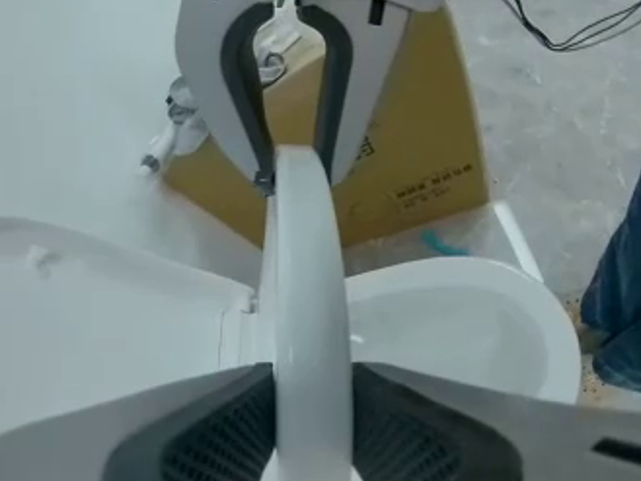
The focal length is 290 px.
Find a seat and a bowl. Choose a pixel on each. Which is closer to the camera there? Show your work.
Seat: pixel (312, 318), depth ~ 9.5 cm
Bowl: pixel (466, 335), depth ~ 49.6 cm
Depths: 9.5 < 49.6
Answer: seat
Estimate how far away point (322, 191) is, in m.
0.12
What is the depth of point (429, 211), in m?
0.85
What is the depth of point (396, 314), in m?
0.48
